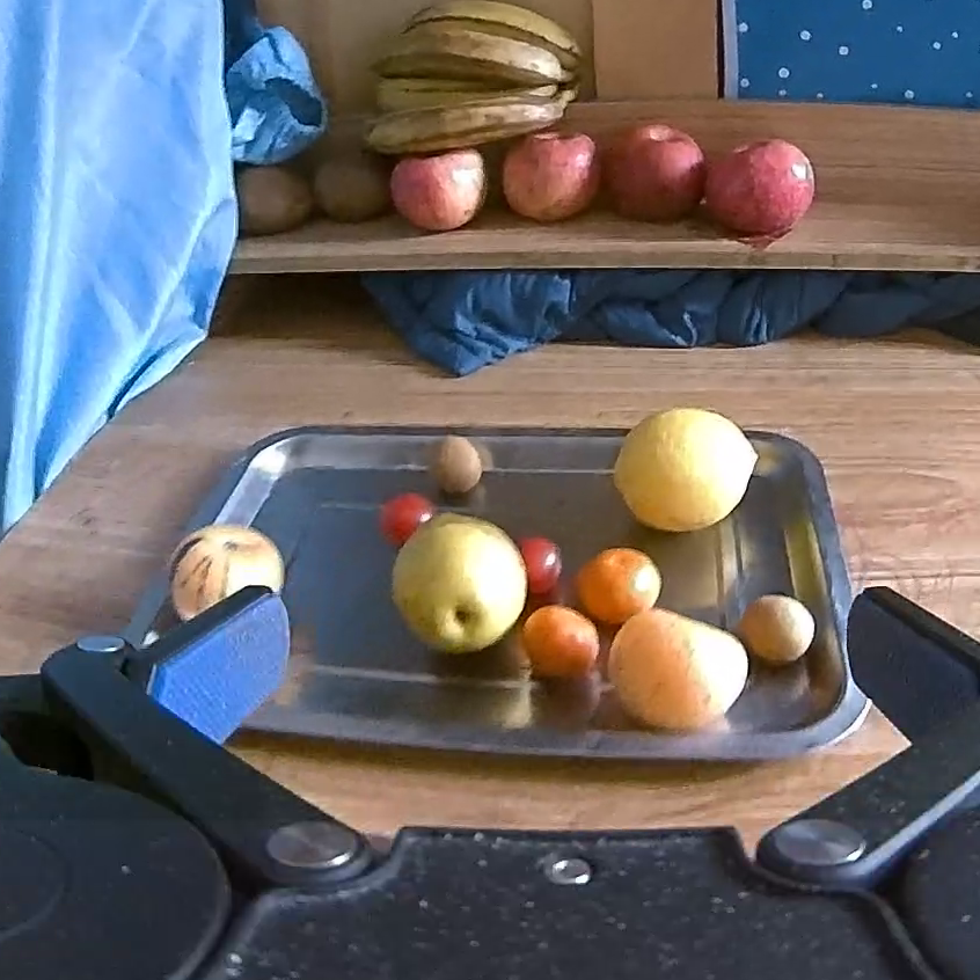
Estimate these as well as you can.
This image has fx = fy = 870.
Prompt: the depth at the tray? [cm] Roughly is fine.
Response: 34

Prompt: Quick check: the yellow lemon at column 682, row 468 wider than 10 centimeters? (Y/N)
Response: N

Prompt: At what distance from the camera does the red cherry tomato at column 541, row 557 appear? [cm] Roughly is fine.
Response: 37

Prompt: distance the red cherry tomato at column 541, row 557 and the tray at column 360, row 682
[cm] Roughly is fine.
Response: 9

